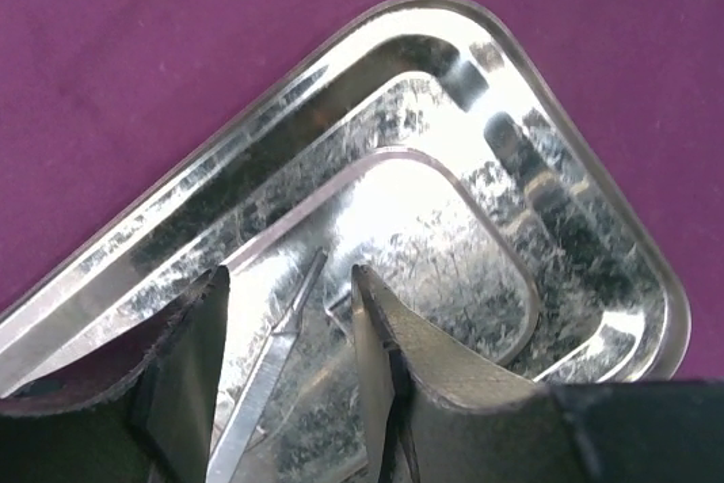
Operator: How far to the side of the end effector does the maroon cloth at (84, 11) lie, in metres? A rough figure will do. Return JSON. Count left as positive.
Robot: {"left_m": 0.06}
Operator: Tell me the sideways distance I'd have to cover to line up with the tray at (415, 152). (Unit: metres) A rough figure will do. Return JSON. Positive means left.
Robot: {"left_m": -0.04}
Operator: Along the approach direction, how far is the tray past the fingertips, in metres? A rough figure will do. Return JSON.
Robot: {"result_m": 0.04}
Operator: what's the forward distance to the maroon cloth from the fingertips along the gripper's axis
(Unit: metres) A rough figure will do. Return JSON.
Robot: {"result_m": 0.07}
